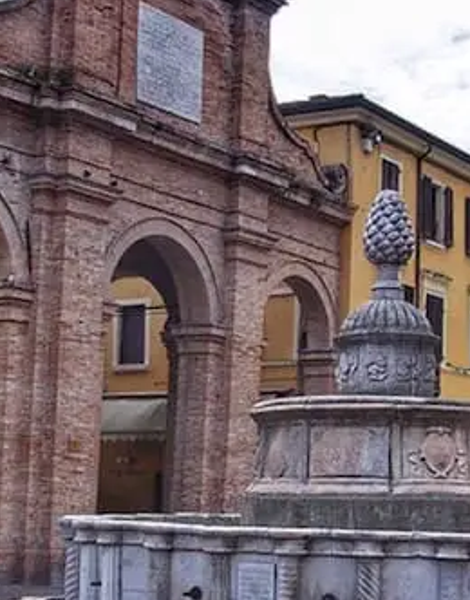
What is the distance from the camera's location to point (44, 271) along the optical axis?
73.9ft

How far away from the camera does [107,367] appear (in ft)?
113

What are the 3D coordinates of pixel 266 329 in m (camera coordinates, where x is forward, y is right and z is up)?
(32.22, 0.79, -0.74)

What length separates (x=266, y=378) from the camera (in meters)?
31.9

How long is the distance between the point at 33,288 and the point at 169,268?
4.95 metres

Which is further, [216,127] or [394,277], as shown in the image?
[216,127]

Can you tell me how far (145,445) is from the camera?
32785 millimetres

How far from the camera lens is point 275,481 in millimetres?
10943

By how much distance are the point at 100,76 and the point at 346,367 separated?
12.8m

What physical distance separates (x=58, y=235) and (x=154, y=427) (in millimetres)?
9248

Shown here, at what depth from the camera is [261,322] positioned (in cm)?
2718

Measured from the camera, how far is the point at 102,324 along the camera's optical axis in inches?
916

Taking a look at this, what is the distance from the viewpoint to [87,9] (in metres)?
23.4

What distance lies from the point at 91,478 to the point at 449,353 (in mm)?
13632

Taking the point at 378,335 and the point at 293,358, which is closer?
the point at 378,335

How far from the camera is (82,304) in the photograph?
22.8 meters

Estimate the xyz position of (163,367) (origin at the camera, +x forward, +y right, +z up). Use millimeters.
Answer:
(33639, -1839, -1755)

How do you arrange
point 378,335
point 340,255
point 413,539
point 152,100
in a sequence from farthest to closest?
1. point 340,255
2. point 152,100
3. point 378,335
4. point 413,539

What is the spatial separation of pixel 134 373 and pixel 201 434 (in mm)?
8575

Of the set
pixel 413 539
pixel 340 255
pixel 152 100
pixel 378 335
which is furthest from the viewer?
pixel 340 255

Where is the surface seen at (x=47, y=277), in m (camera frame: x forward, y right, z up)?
(22.51, -3.20, 0.38)

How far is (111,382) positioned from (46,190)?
1237 cm

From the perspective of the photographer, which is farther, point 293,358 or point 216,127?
point 293,358
